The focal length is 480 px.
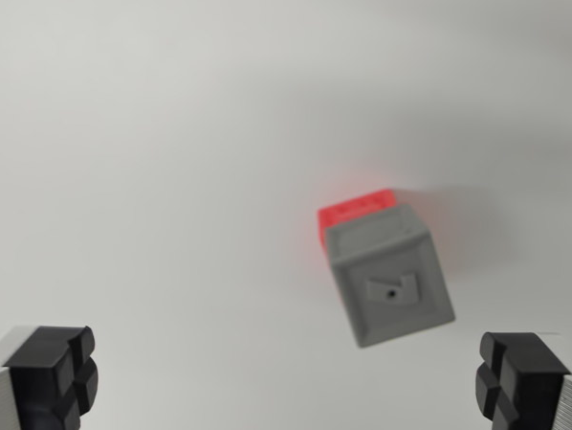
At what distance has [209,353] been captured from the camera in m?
0.39

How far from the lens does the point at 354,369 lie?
15.46 inches

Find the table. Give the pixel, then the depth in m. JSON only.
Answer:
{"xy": [155, 175], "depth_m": 0.348}

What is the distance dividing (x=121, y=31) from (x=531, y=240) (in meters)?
0.32

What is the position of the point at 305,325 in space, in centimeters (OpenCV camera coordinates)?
(1.6, 8.7, 38.2)

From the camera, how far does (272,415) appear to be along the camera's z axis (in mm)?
410

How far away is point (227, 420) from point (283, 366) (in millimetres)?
73

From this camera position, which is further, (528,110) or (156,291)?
(156,291)

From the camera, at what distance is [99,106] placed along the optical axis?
334mm

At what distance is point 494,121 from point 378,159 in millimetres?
81

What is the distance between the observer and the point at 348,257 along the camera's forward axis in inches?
9.86

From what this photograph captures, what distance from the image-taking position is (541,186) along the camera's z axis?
340 millimetres

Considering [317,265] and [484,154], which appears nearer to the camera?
[484,154]

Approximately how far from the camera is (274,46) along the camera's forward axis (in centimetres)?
31.8

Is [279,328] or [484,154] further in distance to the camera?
[279,328]

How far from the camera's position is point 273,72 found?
0.32 m

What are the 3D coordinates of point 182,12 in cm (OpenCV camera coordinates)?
(-6.6, -13.0, 31.4)

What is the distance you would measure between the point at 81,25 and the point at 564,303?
39.6 centimetres
